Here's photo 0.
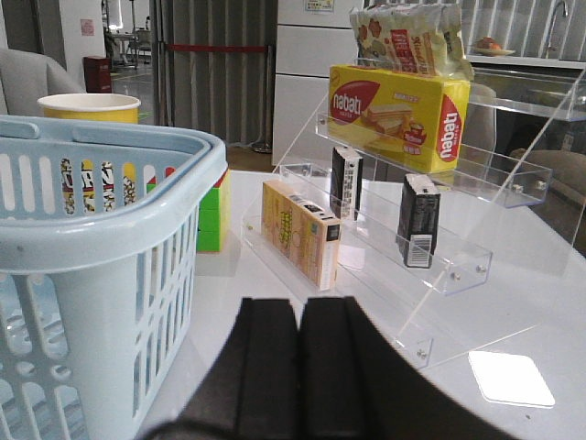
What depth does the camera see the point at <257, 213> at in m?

0.655 m

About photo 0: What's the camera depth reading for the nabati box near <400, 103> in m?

0.475 m

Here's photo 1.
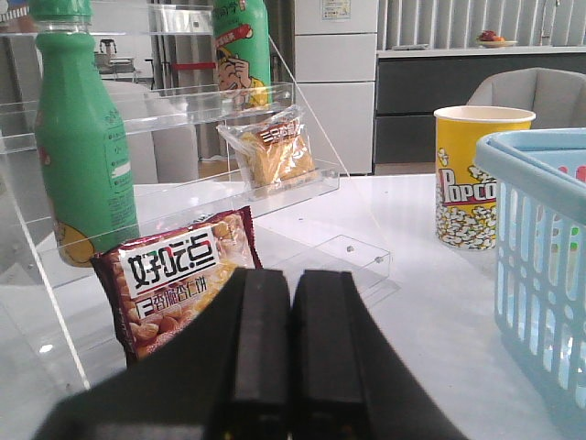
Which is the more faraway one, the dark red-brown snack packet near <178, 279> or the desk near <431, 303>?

the desk

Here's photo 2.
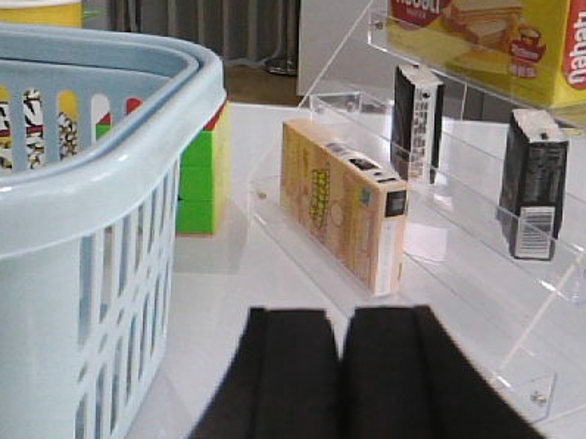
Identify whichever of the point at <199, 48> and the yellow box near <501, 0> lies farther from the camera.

the yellow box near <501, 0>

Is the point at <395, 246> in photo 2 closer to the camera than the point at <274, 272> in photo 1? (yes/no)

no

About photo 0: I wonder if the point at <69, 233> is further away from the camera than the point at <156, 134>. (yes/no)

no

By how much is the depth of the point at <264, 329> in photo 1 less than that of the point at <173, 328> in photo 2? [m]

0.389 m

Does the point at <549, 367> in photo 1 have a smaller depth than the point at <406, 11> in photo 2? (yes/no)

yes

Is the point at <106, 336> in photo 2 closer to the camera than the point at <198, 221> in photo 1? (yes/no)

yes

